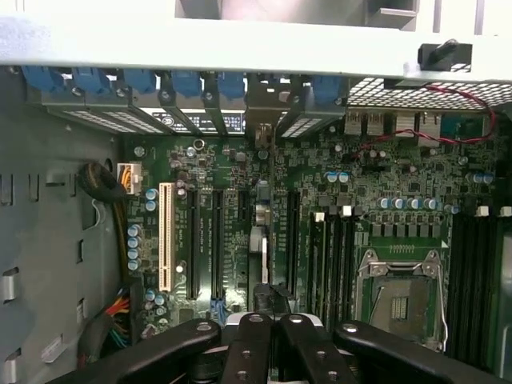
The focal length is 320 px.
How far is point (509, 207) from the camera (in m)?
0.25
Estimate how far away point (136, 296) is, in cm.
24.5
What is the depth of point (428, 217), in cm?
26.7
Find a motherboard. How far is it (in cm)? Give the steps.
Position in the image: (347, 219)
Opposite edges: (128, 226), (451, 240)
Apparent size = √((451 − 128)² + (240 − 226)²) = 323 px
Real size ≈ 27.4 cm
Depth = focal length × real size ÷ apparent size = 320 × 27.4 ÷ 323 = 27.1 cm
